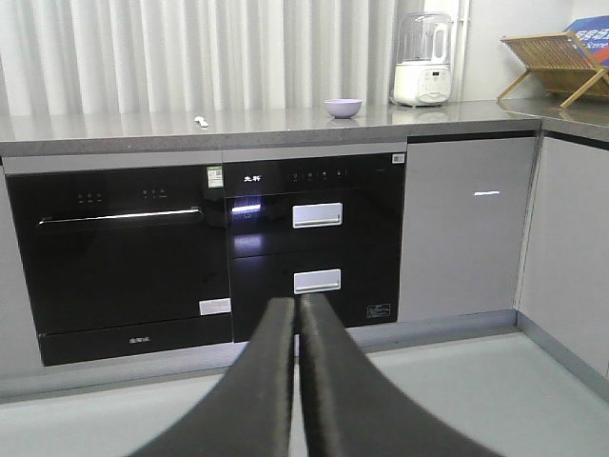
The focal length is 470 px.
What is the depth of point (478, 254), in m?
1.671
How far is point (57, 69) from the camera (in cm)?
182.7
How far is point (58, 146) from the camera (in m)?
1.279
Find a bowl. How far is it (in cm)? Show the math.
Position in the image: (341, 109)
Edges: (325, 109), (359, 109)
Apparent size = 359 - 325 = 34 px
Real size ≈ 11.2 cm
Depth = focal length × real size / apparent size = 470 × 11.2 / 34 = 154.8 cm
